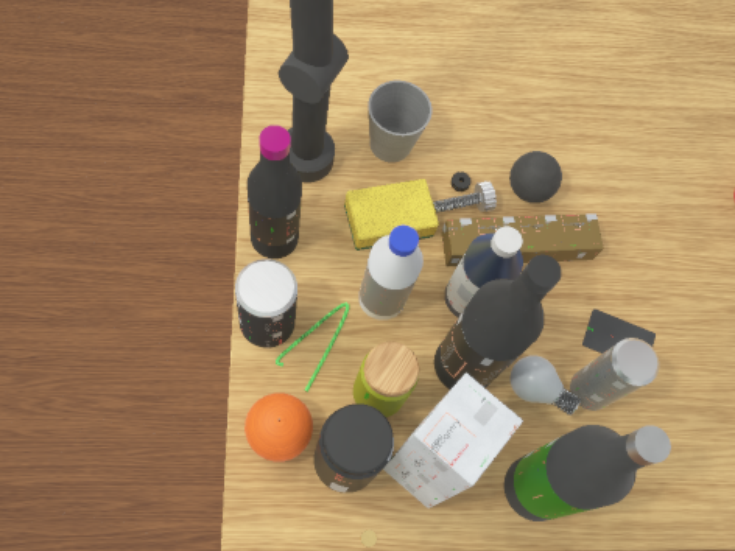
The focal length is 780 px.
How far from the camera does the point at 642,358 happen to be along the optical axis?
832mm

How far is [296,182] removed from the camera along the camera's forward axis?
2.758 ft

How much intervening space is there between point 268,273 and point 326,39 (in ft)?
0.802

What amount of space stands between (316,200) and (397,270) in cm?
22.2

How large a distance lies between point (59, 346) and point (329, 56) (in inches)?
47.40

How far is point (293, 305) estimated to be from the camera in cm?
83.9

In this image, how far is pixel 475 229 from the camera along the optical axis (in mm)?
976

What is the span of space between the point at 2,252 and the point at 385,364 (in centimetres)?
133.1

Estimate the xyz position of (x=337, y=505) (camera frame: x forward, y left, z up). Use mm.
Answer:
(870, 34, -257)

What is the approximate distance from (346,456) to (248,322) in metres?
0.197

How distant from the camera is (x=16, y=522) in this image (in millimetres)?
1607

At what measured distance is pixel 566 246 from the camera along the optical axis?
3.219 feet

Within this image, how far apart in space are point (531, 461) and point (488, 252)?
0.224m

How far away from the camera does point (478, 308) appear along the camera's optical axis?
761mm

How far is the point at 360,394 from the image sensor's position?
86.4 cm

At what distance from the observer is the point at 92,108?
78.16 inches

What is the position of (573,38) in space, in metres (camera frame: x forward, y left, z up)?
(1.152, -0.300, 0.345)

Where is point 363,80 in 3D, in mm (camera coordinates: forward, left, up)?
(1084, 5, 267)
